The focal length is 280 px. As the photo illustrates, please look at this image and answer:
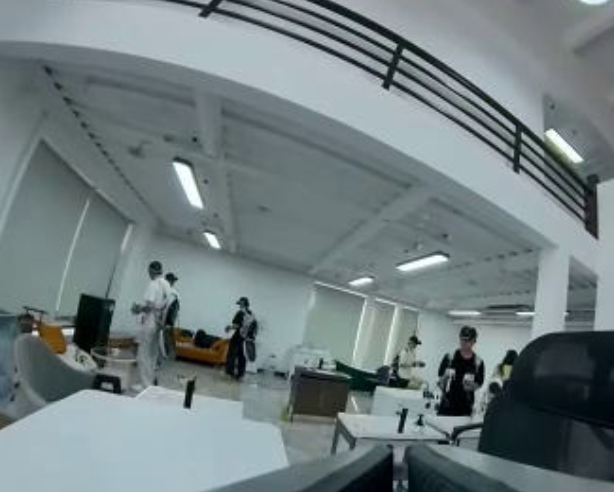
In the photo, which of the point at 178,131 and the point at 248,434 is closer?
the point at 248,434

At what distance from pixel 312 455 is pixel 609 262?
13.005 ft

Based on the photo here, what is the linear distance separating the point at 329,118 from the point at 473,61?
2265mm

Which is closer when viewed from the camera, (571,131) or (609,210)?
(609,210)

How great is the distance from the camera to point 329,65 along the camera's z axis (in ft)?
6.072

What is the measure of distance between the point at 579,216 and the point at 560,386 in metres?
3.653

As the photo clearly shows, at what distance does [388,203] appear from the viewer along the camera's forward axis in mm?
3116

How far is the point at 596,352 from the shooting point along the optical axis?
0.938 feet

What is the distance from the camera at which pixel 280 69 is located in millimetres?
1792

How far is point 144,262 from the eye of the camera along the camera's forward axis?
544.1 cm

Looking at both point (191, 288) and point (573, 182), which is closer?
point (573, 182)

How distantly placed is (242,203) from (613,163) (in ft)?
20.023

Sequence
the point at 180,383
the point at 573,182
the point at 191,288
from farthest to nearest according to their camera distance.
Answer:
the point at 191,288, the point at 180,383, the point at 573,182

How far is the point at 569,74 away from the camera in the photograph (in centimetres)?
281.7

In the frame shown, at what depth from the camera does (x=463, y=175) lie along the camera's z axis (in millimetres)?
1934

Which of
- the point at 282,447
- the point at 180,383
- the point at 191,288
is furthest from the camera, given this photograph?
the point at 191,288

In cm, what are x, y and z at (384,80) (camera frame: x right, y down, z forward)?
(54.5, -136.0, 218.5)

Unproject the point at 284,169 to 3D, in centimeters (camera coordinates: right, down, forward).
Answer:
(-25.1, -80.3, 313.0)

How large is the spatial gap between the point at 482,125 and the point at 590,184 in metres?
2.342

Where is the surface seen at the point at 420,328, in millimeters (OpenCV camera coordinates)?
(1816, 1323, 4252)

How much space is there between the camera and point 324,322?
5.091 meters

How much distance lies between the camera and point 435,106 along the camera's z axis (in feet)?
7.393

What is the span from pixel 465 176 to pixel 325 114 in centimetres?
109.3
